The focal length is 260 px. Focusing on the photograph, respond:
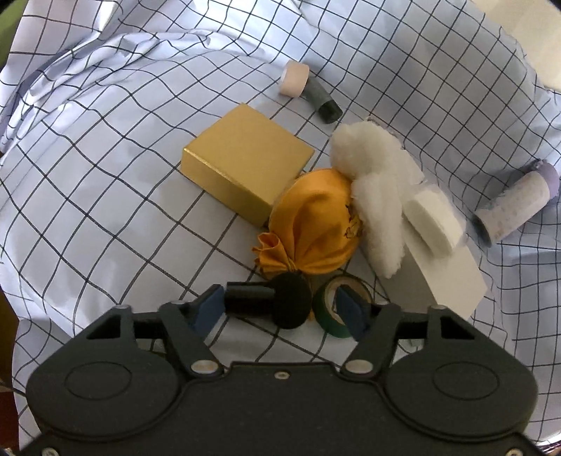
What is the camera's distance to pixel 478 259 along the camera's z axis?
0.291 metres

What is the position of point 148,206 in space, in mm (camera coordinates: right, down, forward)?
(-103, -17, 180)

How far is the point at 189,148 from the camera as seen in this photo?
17.8 cm

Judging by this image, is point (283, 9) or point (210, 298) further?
point (283, 9)

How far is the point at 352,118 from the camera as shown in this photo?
332 mm

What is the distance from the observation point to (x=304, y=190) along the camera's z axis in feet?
0.510

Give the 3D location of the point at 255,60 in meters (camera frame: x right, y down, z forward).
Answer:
(-0.040, -0.239, 0.314)

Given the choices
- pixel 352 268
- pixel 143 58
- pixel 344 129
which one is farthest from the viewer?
pixel 143 58

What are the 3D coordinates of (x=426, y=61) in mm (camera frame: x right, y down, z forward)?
(201, -234, 270)

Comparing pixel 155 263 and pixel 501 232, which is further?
pixel 501 232

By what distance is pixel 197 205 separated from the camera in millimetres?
197

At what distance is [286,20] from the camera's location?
0.275 metres

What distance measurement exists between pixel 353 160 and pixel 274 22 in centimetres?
28.1

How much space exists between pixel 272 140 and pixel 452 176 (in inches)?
12.87

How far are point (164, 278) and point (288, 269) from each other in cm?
8.4

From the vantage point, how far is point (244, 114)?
0.212m

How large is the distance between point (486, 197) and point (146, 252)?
483 mm

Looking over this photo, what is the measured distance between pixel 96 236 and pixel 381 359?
0.193m

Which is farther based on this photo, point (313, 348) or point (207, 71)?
point (207, 71)

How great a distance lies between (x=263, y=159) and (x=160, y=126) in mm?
111

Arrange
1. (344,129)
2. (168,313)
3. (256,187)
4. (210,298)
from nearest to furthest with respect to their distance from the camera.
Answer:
(168,313) < (210,298) < (344,129) < (256,187)

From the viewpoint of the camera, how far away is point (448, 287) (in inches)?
7.17

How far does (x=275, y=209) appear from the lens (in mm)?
162
